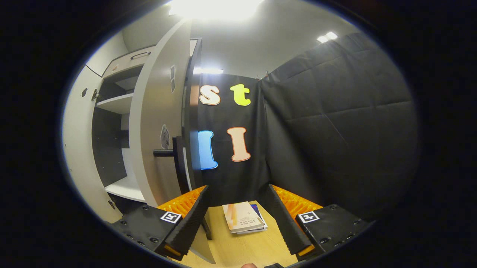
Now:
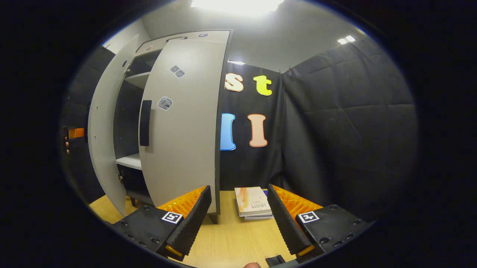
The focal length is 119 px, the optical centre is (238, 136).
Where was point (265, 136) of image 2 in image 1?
[248, 148]
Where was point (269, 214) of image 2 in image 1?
[261, 227]
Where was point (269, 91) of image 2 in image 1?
[248, 101]
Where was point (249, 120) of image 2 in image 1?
[229, 135]
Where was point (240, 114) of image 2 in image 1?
[219, 130]
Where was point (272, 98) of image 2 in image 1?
[251, 107]
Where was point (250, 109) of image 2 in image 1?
[229, 122]
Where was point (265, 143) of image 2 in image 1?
[248, 156]
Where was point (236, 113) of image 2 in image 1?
[214, 129]
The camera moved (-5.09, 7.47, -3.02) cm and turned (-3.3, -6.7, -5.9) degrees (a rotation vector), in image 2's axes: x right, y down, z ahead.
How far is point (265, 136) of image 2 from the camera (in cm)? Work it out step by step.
Match in image 1: (248, 148)
Lens distortion: small
With the camera's turn undone = (248, 148) rotated by (3.3, 6.7, 5.9) degrees = (261, 143)
Disparity in y = 143 - 136 = 7 px, too small to triangulate
Depth ≈ 102.1 cm
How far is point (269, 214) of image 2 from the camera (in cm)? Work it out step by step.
Match in image 1: (261, 227)
Lens distortion: too large to triangulate
Depth ≈ 51.8 cm
